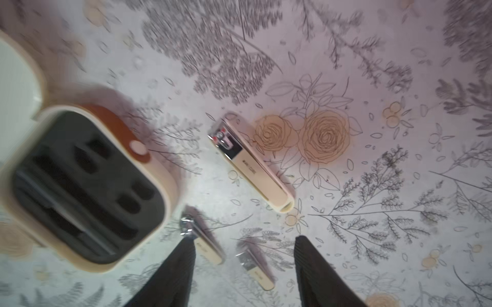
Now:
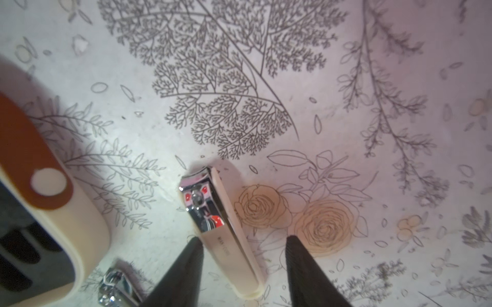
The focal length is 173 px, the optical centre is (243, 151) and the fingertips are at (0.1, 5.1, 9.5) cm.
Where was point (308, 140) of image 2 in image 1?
[289, 71]
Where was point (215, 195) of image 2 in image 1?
[230, 130]
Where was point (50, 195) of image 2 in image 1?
[141, 154]
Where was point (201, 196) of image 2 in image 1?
[222, 134]
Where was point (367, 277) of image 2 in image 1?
[377, 169]
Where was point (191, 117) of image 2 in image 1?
[209, 83]
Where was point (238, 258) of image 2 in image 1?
[263, 174]
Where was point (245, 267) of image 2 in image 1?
[271, 182]
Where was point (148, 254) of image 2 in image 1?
[205, 196]
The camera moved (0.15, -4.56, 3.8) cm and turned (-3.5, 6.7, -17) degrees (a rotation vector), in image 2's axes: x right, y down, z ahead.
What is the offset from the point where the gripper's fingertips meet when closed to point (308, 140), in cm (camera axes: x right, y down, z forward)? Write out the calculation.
In image 1: (289, 71)
Lens distortion: small, but non-square pixels can throw off triangulation
Depth ~ 8.6 cm
Right of the camera = (x - centre x) * depth / focal length = (308 - 243) * 8.6 / 173 = 3.2 cm
Down from the camera = (y - centre y) * depth / focal length = (140 - 151) * 8.6 / 173 = -0.5 cm
From the fingertips = (right, down, depth) - fingertips = (3.2, -0.5, 8.6) - (0.1, 5.1, 9.5) = (3.1, -5.6, -0.9) cm
Between the fingers? no
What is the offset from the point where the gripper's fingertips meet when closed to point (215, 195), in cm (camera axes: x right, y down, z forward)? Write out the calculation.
In image 1: (230, 130)
Lens distortion: small
Without the rotation = (230, 130) rotated by (3.5, -6.7, 17) degrees = (218, 113)
Shift in y = 113 - 195 = -82 px
Pixels from centre = 113 - 151 = -38 px
Depth = (focal length * move down - pixels from centre * move ahead) / shift = (173 * (-4.56) - (-38) * 3.8) / (-82) = (-788.88 - (-144.4)) / (-82) = -644.48 / (-82) = 7.9 cm
Right of the camera = (x - centre x) * depth / focal length = (215 - 243) * 7.9 / 173 = -1.3 cm
Down from the camera = (y - centre y) * depth / focal length = (195 - 151) * 7.9 / 173 = 2.0 cm
From the fingertips = (right, down, depth) - fingertips = (-1.3, 2.0, 7.9) - (0.1, 5.1, 9.5) = (-1.4, -3.1, -1.6) cm
Between the fingers? no
